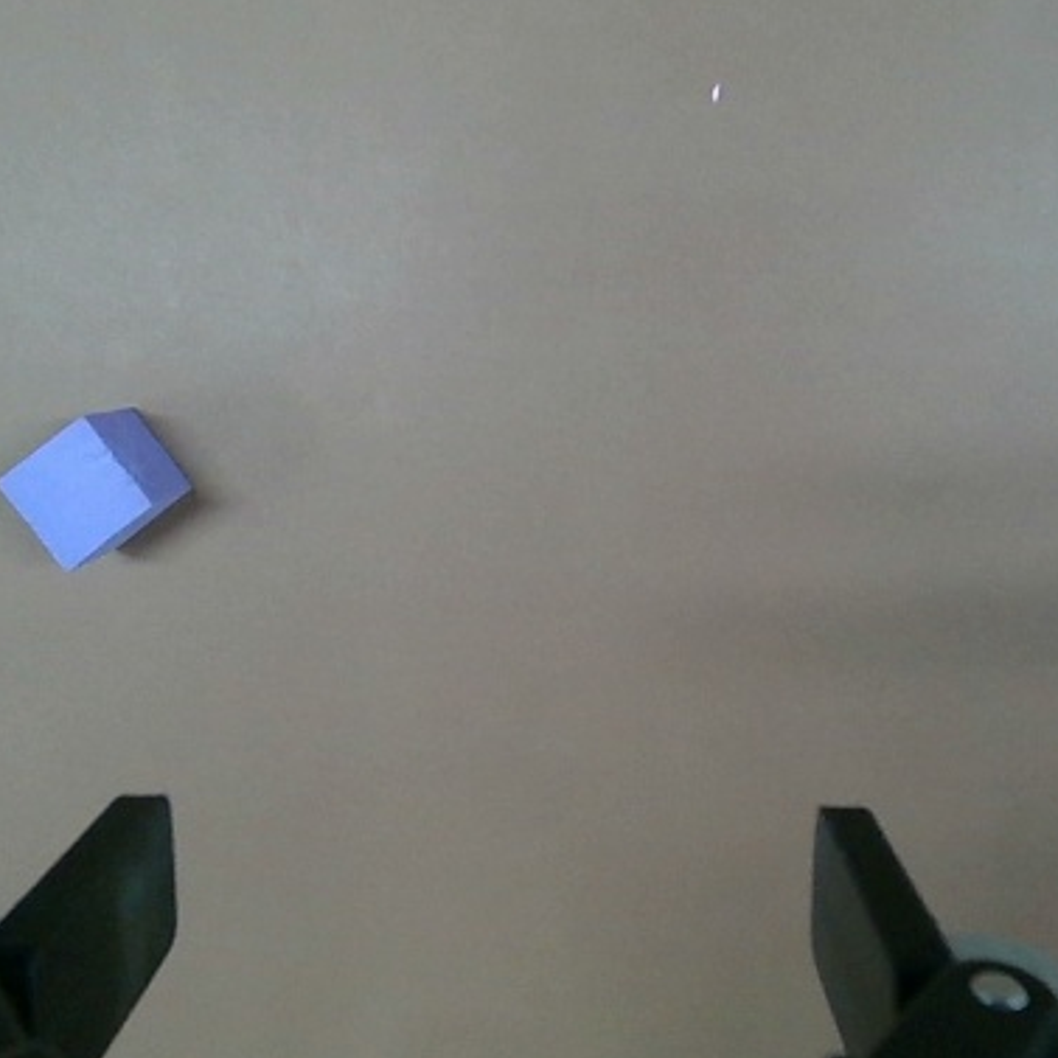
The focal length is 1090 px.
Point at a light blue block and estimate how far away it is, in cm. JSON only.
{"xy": [102, 478], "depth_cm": 55.9}
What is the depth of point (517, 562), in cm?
61.9
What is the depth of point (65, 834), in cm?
63.8
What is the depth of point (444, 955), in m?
0.643
